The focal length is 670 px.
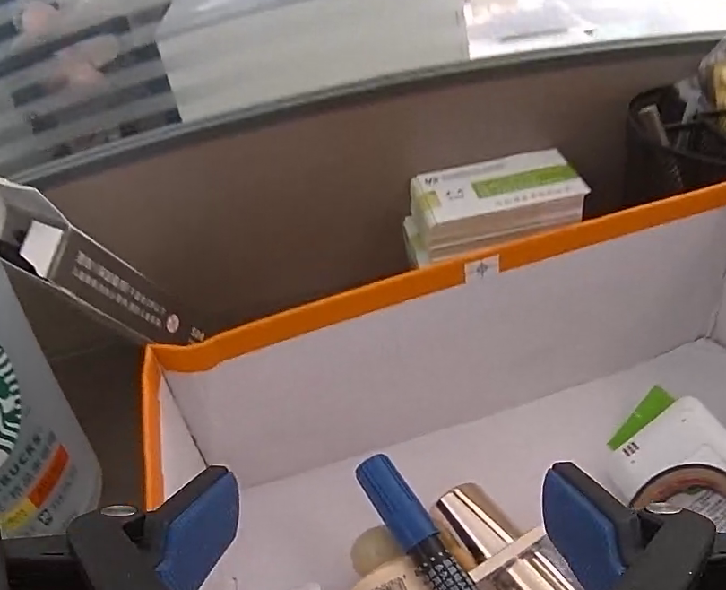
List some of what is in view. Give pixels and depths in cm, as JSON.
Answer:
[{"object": "orange-rimmed box", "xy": [580, 241], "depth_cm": 27.7}, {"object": "blue marker", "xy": [398, 507], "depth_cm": 23.9}]

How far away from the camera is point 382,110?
0.37 meters

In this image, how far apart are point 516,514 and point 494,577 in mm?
63

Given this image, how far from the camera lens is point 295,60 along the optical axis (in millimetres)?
354

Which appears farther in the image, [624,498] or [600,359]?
[600,359]

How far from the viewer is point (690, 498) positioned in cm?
24.4

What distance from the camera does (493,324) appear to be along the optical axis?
0.29 m

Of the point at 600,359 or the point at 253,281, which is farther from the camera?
the point at 253,281

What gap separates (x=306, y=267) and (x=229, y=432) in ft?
0.50

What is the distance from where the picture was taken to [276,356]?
272 millimetres

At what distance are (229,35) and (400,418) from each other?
22.0 cm

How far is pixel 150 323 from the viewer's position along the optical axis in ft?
1.08

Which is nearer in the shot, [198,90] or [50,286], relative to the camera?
[50,286]

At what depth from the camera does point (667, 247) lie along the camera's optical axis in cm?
29.2

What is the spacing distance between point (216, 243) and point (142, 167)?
2.62 inches

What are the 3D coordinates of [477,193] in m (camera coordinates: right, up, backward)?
(0.064, 0.058, -0.373)

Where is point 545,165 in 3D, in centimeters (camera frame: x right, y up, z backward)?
(10.8, 7.8, -38.4)

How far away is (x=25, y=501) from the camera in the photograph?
0.912ft
